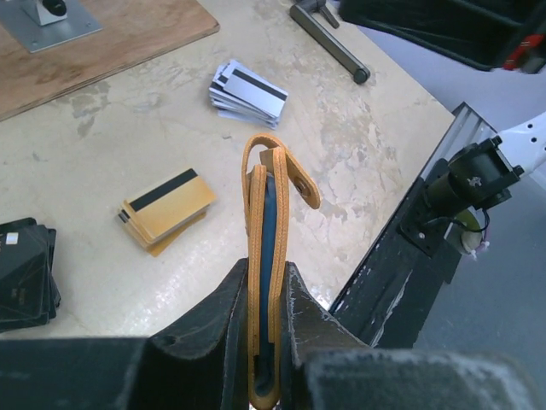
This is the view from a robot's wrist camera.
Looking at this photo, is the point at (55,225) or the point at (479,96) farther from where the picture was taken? The point at (479,96).
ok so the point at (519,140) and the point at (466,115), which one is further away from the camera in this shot The point at (466,115).
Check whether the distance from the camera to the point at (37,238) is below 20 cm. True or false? False.
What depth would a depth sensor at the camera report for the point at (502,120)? 72.9 cm.
